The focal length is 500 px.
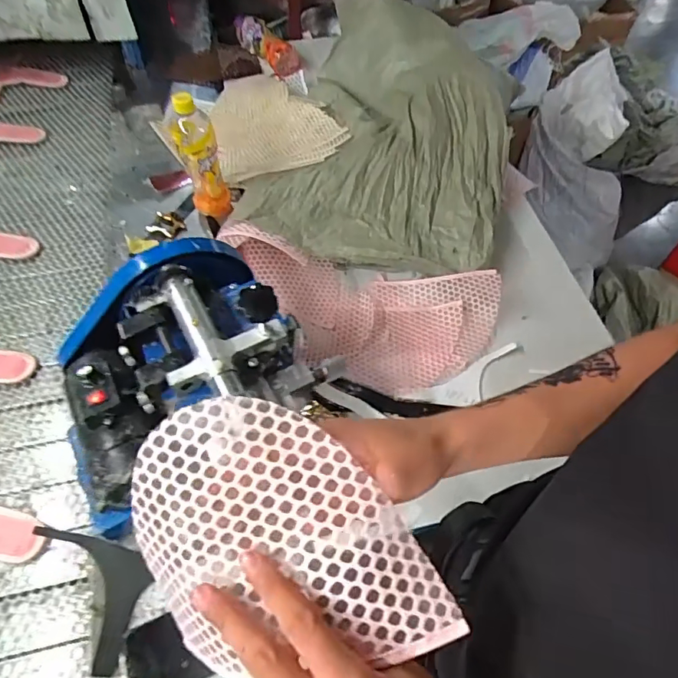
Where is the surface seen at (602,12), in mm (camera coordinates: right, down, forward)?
(1041, -1289, 1973)

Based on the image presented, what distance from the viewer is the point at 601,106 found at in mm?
1321

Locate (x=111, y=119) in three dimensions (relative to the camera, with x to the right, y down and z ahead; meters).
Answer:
(-0.487, -0.471, 1.070)

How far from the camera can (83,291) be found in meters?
0.845

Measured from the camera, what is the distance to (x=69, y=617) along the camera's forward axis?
0.601 metres

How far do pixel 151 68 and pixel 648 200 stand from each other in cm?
192.2

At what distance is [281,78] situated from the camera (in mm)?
1117

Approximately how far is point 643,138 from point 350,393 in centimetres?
146.8

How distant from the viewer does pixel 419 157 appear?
0.894 m

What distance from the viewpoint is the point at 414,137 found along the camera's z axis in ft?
3.022

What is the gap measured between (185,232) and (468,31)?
1039 millimetres

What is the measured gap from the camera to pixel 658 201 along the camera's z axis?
80.45 inches

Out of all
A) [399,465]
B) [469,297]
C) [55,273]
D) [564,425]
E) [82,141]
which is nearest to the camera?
[399,465]

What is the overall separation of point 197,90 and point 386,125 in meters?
0.471

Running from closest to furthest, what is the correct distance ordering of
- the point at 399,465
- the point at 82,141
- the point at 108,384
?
the point at 399,465, the point at 108,384, the point at 82,141

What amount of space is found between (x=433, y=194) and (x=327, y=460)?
69.2cm

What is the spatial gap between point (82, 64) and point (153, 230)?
23.06 inches

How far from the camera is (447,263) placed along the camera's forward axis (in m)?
0.831

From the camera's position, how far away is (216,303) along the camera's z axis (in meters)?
0.568

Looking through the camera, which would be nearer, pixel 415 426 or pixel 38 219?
pixel 415 426

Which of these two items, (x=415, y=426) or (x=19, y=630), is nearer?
(x=415, y=426)

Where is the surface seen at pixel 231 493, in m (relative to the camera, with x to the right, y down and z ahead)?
(-0.060, 0.087, 0.280)

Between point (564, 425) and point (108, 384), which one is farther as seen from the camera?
point (108, 384)
